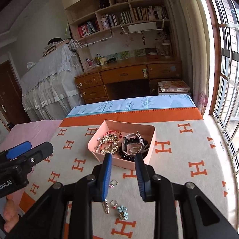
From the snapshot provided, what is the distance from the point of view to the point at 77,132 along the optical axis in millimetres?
453

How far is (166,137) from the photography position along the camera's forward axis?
1.048ft

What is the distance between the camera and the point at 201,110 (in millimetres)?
620

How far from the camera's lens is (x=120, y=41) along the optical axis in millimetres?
1282

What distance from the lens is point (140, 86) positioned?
4.534ft

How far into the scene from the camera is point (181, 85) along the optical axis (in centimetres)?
77.4

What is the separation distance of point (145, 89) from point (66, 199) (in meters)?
1.469

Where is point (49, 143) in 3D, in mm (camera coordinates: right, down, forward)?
(-92, 30, 124)

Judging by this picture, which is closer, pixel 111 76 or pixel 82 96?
pixel 111 76

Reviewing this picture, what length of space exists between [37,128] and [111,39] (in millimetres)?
1446

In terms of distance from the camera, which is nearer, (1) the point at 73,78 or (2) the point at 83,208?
(2) the point at 83,208

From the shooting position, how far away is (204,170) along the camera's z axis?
198 millimetres

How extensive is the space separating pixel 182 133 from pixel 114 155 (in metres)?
0.221

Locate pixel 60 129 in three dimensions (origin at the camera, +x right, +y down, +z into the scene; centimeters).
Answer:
(-30.0, 4.7, 51.5)

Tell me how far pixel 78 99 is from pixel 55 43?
0.952 metres

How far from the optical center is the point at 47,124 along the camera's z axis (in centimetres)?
87.7

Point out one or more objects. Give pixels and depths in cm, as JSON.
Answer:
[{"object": "white strap", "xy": [132, 138], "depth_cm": 33.5}]

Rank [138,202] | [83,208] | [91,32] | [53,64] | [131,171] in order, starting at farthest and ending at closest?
[53,64] > [91,32] > [131,171] > [138,202] > [83,208]
